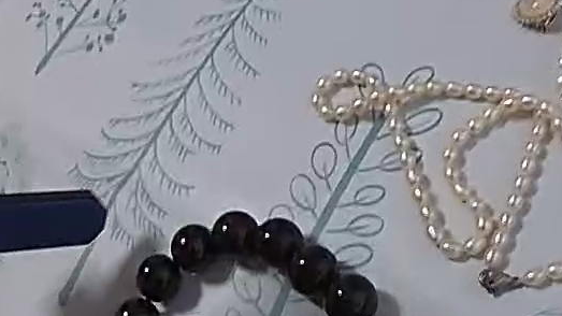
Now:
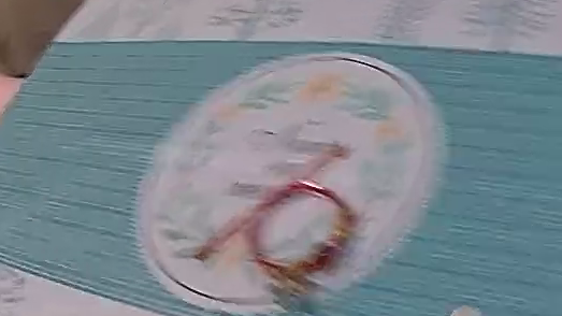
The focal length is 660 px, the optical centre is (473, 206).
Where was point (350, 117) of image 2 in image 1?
out of view
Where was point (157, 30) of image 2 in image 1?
out of view
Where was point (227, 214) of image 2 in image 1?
out of view
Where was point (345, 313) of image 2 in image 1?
out of view
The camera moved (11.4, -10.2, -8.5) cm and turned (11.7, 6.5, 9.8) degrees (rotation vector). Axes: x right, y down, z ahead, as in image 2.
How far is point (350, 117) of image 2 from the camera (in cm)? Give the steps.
Match in image 1: out of view, so can't triangulate
Depth by eye ≈ 41.7 cm
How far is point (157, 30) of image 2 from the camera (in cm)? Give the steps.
Match in image 1: out of view, so can't triangulate
Depth by eye ≈ 52.0 cm
